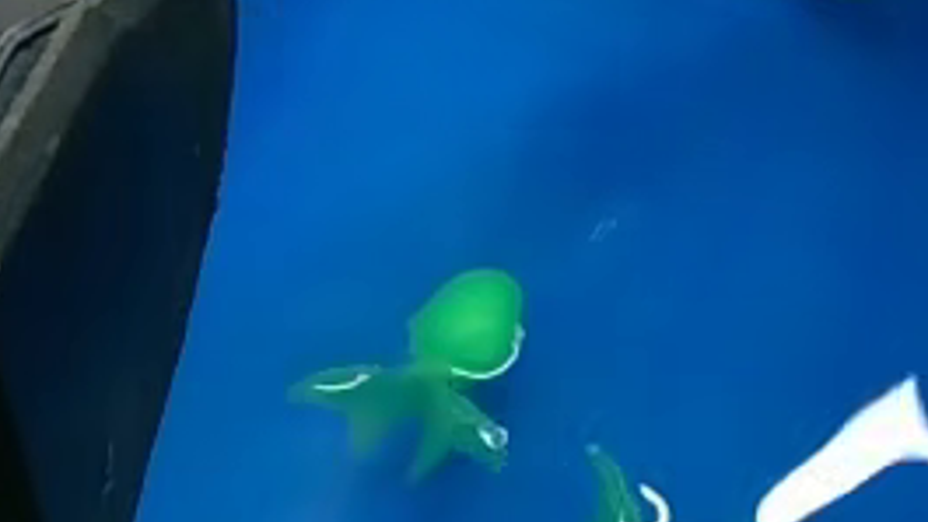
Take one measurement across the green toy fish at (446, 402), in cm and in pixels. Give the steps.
Actual size: about 2.3 cm
Endpoints: (410, 349), (491, 468)
Apparent size = sqrt((491 - 410)^2 + (468 - 349)^2) = 144 px
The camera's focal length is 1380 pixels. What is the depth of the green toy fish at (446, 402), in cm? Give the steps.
Distance = focal length * actual size / apparent size = 1380 * 2.3 / 144 = 22.0 cm
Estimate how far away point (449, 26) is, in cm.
29.2
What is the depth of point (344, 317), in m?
0.233
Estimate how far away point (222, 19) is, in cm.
9.5
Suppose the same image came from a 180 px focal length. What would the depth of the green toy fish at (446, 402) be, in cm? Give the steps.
Distance = focal length * actual size / apparent size = 180 * 2.3 / 144 = 2.9 cm
